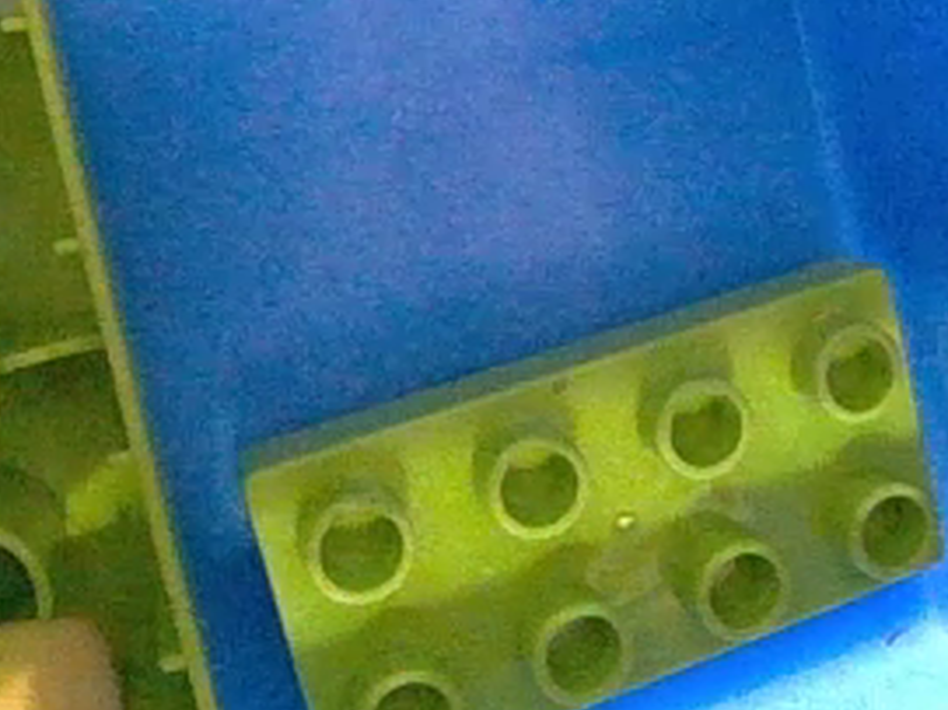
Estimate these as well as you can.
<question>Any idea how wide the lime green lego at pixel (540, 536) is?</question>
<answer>~1.2 inches.</answer>
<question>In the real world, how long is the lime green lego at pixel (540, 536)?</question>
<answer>~2.5 inches.</answer>
